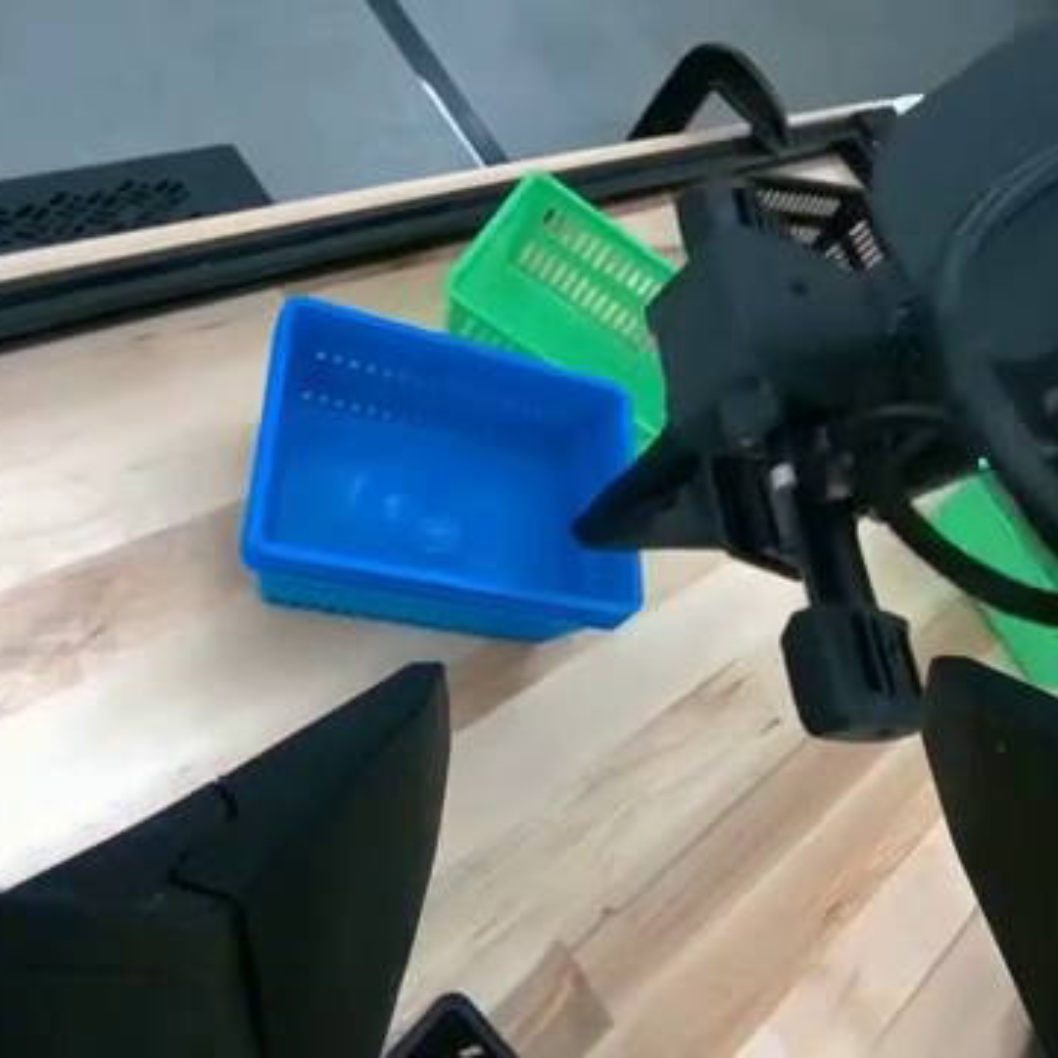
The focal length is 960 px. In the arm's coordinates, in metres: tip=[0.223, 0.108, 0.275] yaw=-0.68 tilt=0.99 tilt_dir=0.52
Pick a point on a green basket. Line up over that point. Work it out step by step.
Green basket: at (553, 280)
Going straight down, the gripper lands at: (229, 978)
Error right in the picture ≈ 0.098 m
Error up in the picture ≈ 0.353 m
Picture right, in the arm's axes = (cos(yaw), sin(yaw)) = (cos(-0.68), sin(-0.68)) = (0.778, -0.629)
Picture up, in the arm's axes = (-sin(yaw), cos(yaw)) = (0.629, 0.778)
Move = error right · picture right + error up · picture up = 0.098 · (0.778, -0.629) + 0.353 · (0.629, 0.778) = (0.298, 0.213) m
Target = tip + move = (0.223, 0.108) + (0.298, 0.213) = (0.521, 0.321) m
Distance to move = √(0.298² + 0.213²) = 0.366 m
Lined up to begin with (within 0.02 m)? 0.366 ≥ 0.02, so no
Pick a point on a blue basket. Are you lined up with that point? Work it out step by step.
Blue basket: at (445, 445)
Going straight down, the gripper lands at: (229, 978)
Error right in the picture ≈ 0.049 m
Error up in the picture ≈ 0.229 m
Picture right, in the arm's axes = (cos(yaw), sin(yaw)) = (cos(-0.68), sin(-0.68)) = (0.778, -0.629)
Picture up, in the arm's axes = (-sin(yaw), cos(yaw)) = (0.629, 0.778)
Move = error right · picture right + error up · picture up = 0.049 · (0.778, -0.629) + 0.229 · (0.629, 0.778) = (0.182, 0.147) m
Target = tip + move = (0.223, 0.108) + (0.182, 0.147) = (0.405, 0.255) m
Distance to move = √(0.182² + 0.147²) = 0.234 m
Lined up (within 0.02 m)? 0.234 ≥ 0.02, so no
